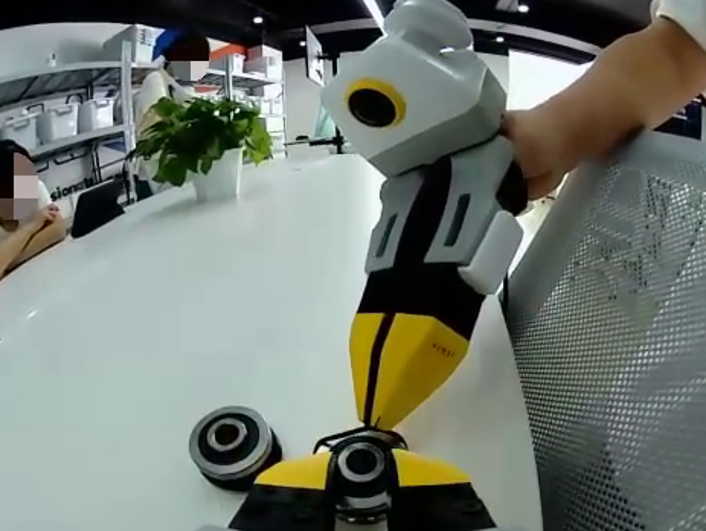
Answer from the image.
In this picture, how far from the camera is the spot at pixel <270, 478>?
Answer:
About 3.0 in.
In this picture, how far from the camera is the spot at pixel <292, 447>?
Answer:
About 5.5 in.
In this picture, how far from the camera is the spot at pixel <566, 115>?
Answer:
About 6.5 in.
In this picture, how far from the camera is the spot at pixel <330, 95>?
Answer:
About 5.4 in.
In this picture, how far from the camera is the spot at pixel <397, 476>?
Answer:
About 3.4 in.
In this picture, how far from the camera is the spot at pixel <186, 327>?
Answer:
About 9.7 in.
